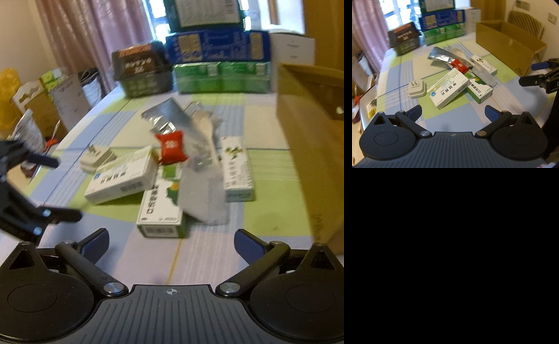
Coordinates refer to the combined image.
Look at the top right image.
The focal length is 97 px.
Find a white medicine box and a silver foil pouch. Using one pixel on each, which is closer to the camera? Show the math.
White medicine box: pixel (449, 88), depth ≈ 28.3 cm
Silver foil pouch: pixel (441, 55), depth ≈ 36.6 cm
Compare the depths: 28.3 < 36.6
Closer: white medicine box
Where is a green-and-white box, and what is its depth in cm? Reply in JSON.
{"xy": [479, 89], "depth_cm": 28.2}
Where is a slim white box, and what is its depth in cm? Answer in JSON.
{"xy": [484, 64], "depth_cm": 36.1}
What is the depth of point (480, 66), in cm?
36.9
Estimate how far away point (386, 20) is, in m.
0.924
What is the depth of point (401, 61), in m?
0.477
